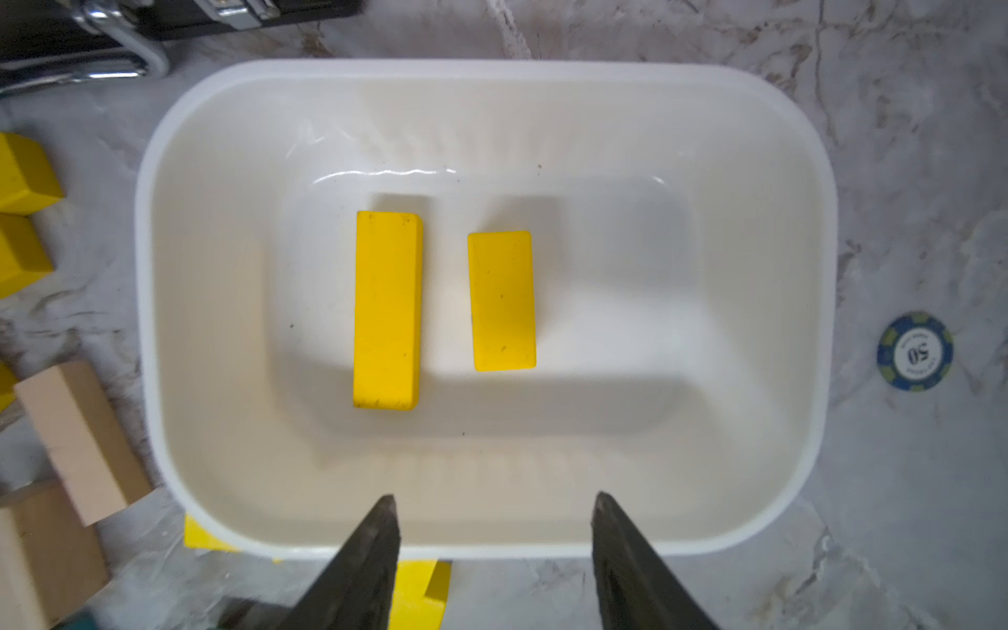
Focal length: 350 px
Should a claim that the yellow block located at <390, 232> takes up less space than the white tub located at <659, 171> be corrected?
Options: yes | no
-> no
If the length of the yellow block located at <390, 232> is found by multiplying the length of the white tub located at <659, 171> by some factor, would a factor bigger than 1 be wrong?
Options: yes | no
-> yes
